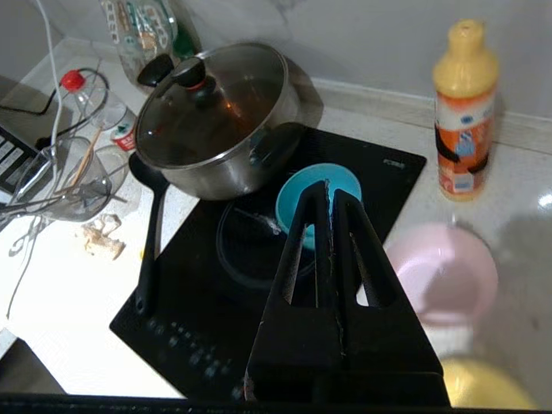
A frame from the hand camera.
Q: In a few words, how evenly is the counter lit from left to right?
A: Unevenly; overexposed at the left
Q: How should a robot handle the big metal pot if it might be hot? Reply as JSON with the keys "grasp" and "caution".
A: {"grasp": "hold it by its black handles", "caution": "keep it level and avoid touching the metal sides"}
Q: What is the depth value of the lidded steel pot near x=214, y=121? Use a full sentence.
A: The distance between the lens and the lidded steel pot near x=214, y=121 is 0.580 m.
Q: Find the distance between the black cooktop near x=266, y=270 and the camera. Use a full sentence.
A: The black cooktop near x=266, y=270 lies at roughly 0.508 m from the camera.
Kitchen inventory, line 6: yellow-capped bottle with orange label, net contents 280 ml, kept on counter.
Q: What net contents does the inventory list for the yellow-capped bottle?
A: The inventory lists its net contents as 280 ml.
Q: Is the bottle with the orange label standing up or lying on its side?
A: The bottle is standing upright.
